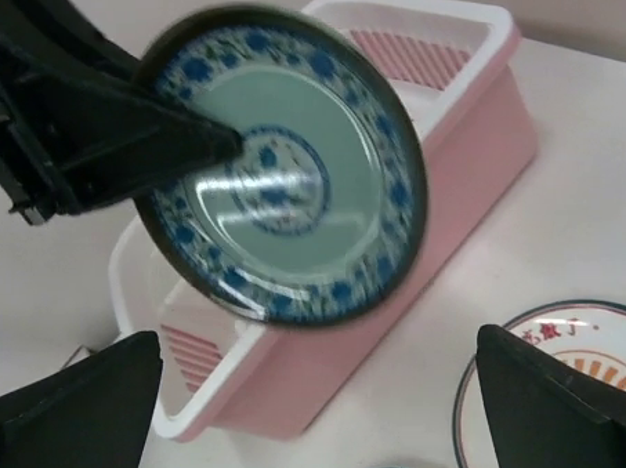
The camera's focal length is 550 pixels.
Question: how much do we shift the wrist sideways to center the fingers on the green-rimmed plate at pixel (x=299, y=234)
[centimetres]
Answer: left 1.3

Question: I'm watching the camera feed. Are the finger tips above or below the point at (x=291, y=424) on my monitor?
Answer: above

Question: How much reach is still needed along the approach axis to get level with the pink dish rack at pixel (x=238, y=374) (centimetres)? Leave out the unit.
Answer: 12.6

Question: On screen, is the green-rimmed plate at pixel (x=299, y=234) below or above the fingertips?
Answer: above

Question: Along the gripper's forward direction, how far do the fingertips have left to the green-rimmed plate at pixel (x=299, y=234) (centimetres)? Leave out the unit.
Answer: 10.2

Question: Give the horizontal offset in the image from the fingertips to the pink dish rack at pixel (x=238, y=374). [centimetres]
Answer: left 7.0

